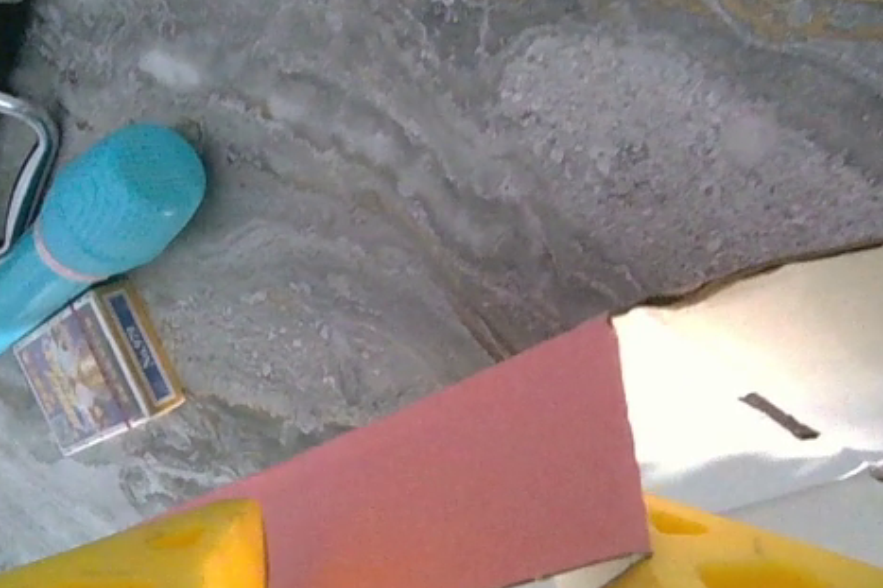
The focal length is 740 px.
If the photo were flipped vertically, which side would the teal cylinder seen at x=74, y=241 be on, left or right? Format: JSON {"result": "left"}
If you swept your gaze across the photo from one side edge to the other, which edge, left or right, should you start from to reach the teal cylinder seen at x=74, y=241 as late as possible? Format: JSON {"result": "right"}
